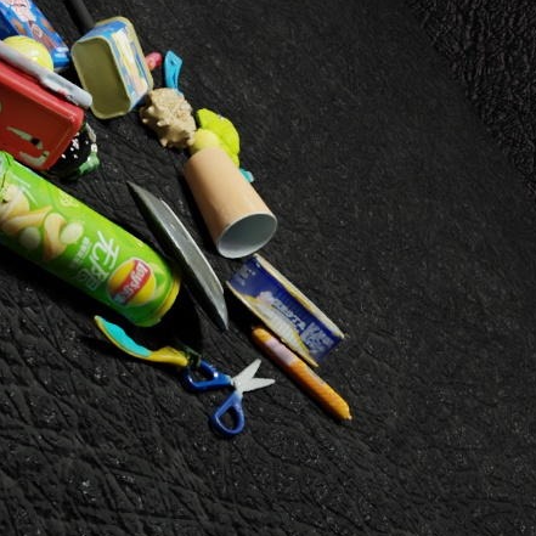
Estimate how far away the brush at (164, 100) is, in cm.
146.0
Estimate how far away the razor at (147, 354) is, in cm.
101.7
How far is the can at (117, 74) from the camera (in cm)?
129.6
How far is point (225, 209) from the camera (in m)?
1.287
